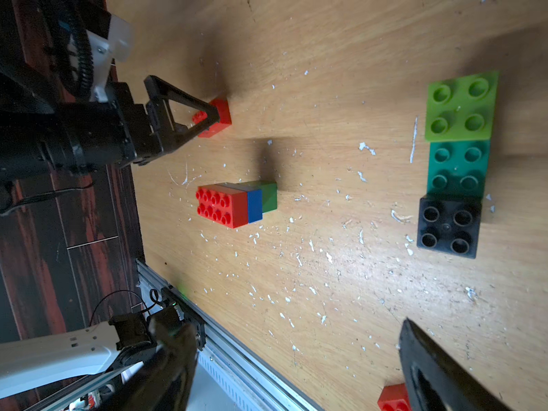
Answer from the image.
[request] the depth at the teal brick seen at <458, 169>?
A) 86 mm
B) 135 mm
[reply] B
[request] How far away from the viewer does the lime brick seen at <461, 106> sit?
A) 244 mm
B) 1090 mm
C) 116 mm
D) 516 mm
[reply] C
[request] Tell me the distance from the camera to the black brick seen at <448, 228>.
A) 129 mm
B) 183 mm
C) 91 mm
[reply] A
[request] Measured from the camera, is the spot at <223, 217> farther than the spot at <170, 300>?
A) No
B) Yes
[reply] A
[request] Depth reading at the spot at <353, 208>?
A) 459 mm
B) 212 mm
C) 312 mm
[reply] B
